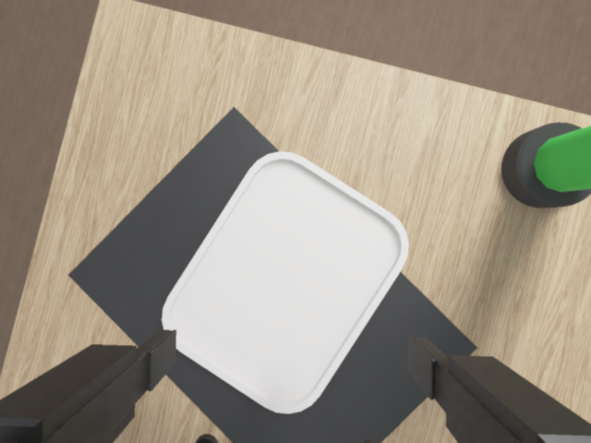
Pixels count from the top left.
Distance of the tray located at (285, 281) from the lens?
27.4 cm.
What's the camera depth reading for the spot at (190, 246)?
27.9 cm.
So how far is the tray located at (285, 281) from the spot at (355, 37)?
133.4 cm.
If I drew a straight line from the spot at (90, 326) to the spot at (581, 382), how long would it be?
56.6 cm.
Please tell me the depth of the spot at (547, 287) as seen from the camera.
27.4 cm.
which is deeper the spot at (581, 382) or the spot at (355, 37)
The spot at (355, 37).
